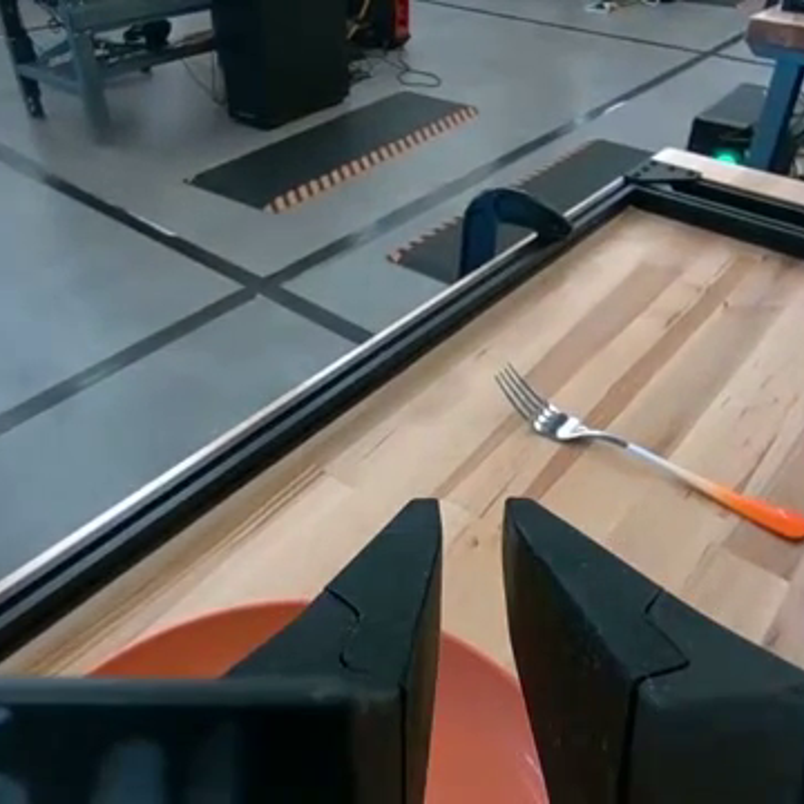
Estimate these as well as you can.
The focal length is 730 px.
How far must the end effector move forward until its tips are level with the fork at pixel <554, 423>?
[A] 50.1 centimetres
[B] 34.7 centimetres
B
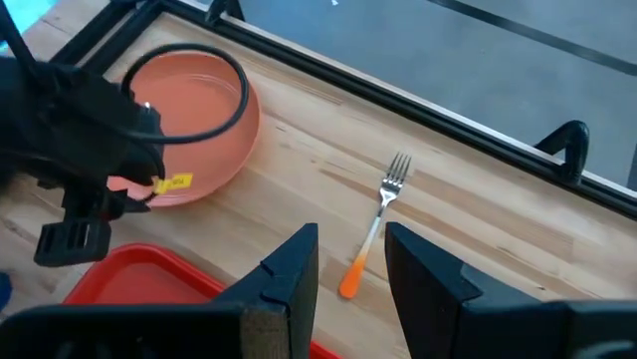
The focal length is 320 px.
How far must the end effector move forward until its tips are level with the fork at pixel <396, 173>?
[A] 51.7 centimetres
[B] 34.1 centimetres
B
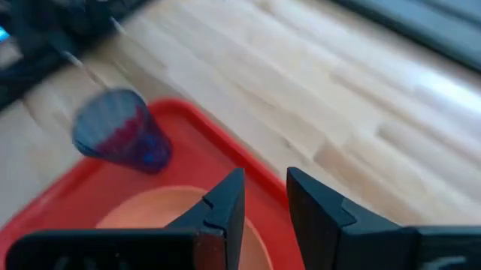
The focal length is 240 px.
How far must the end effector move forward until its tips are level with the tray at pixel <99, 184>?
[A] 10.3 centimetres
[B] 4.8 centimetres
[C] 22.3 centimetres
C
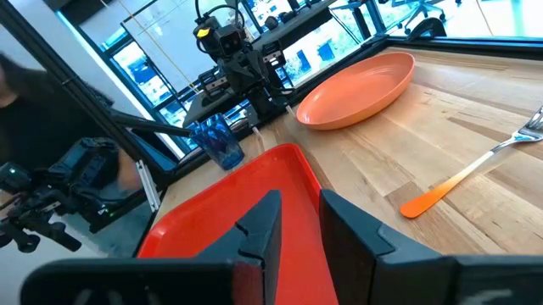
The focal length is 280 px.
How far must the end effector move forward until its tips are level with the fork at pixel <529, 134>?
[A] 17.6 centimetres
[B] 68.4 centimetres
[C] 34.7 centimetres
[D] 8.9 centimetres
A
